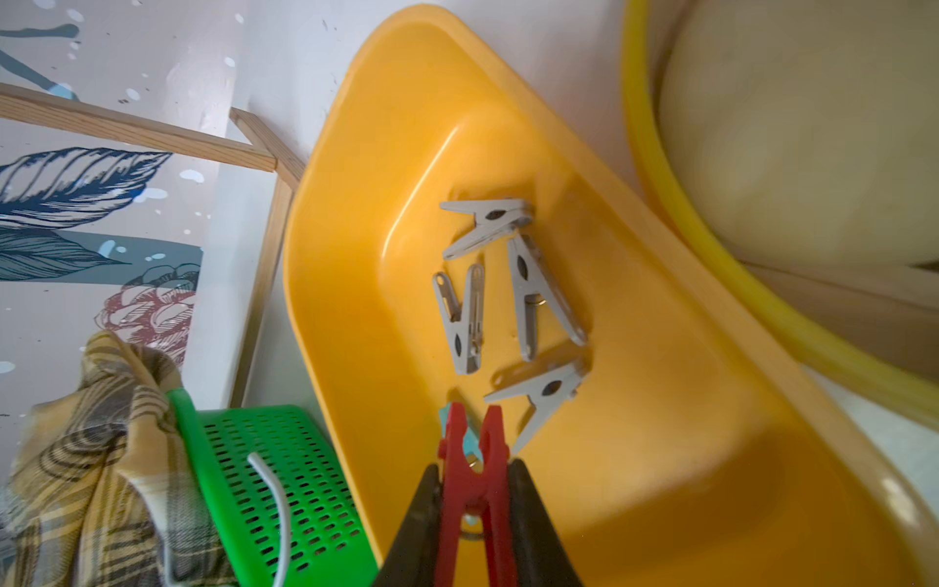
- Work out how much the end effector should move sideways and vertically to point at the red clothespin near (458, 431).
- left 0.4 centimeters, up 0.9 centimeters
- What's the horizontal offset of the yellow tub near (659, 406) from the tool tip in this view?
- right 7.4 centimeters
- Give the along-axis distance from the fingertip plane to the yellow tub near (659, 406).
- 3.6 centimeters
